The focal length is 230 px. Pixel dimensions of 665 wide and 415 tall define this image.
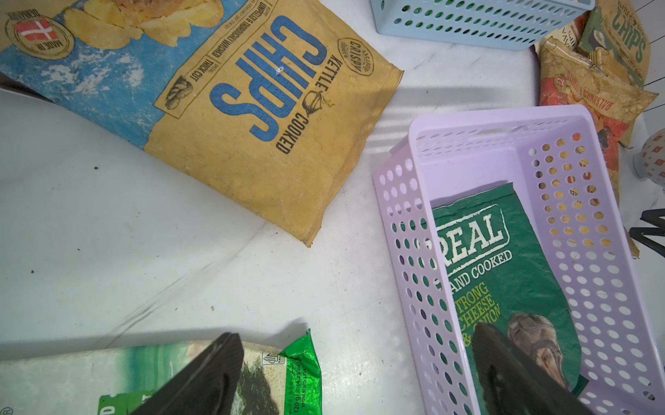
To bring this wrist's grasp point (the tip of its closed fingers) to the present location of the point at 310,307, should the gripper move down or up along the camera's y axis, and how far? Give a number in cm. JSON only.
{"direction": "down", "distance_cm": 3.1}

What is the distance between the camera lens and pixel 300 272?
20.4 cm

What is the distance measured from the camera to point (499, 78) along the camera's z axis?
0.336 meters

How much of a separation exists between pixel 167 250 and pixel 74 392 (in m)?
0.091

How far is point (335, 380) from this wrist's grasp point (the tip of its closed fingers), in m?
0.143

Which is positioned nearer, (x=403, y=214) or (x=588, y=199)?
(x=403, y=214)

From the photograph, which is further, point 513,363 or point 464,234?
point 464,234

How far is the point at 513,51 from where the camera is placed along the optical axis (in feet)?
1.160

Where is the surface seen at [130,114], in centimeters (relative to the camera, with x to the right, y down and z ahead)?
(-14.4, -5.9, 15.8)

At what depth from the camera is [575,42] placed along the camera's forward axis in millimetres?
394

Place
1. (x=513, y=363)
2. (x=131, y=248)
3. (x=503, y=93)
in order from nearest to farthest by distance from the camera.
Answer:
(x=513, y=363), (x=131, y=248), (x=503, y=93)

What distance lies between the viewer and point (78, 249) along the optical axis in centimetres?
15.5

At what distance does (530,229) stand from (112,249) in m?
0.421

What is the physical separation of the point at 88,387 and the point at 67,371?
0.015m

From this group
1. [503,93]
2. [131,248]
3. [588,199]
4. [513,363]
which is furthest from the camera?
[503,93]

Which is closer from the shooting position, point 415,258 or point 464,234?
point 415,258

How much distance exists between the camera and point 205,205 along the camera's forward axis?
184 mm

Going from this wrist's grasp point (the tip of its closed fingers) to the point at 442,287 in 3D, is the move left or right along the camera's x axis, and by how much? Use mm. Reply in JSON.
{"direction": "right", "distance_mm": 70}

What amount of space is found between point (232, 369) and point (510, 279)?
0.305m

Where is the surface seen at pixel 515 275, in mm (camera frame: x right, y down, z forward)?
(205, 75, 279)

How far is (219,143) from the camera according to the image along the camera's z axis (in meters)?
0.174

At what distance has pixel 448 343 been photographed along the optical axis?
171 mm

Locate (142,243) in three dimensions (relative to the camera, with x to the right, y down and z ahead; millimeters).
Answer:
(-144, 24, 167)

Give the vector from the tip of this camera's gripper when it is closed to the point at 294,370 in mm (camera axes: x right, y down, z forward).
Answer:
(-38, 66, 84)

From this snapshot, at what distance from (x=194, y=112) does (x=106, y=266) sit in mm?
116

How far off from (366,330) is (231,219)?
154 mm

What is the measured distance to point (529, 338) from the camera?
260 millimetres
